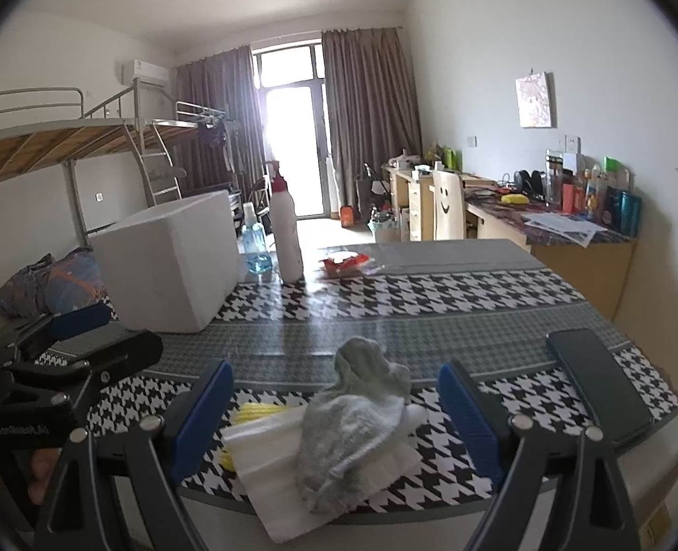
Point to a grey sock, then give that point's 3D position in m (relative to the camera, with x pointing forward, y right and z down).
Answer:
[358,416], at (0.188, 0.014, 0.100)

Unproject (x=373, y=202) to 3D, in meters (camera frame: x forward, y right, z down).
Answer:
(3.195, 0.390, -0.831)

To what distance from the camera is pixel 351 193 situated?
3.588m

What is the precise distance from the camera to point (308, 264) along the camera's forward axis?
0.516m

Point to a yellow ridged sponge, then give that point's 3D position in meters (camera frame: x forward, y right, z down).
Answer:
[255,411], at (0.203, -0.066, 0.107)

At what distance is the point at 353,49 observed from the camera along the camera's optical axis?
2861mm

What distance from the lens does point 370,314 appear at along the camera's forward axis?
349 mm

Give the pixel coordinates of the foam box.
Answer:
[171, 265]

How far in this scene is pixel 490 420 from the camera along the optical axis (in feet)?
0.231

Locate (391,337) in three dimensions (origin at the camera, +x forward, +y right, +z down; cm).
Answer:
(30.1, 5.7, 6.7)

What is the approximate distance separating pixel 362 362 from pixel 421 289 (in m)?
0.179

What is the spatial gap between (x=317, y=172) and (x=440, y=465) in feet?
12.758

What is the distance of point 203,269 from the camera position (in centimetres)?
34.7

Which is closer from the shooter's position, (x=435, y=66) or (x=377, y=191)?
(x=435, y=66)

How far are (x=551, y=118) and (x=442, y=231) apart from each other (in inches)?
32.25

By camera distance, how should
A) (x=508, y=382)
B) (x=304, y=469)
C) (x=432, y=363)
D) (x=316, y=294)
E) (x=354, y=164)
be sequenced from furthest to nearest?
(x=354, y=164) > (x=316, y=294) > (x=432, y=363) > (x=508, y=382) > (x=304, y=469)

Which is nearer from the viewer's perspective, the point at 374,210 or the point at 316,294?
the point at 316,294

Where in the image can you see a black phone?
[598, 383]

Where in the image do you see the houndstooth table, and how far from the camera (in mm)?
(429,294), 382 mm

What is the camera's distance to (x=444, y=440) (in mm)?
177

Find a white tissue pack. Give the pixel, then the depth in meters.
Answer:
[269,477], 0.145 meters

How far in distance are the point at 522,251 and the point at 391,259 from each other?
0.282 m

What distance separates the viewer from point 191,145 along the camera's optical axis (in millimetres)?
3360
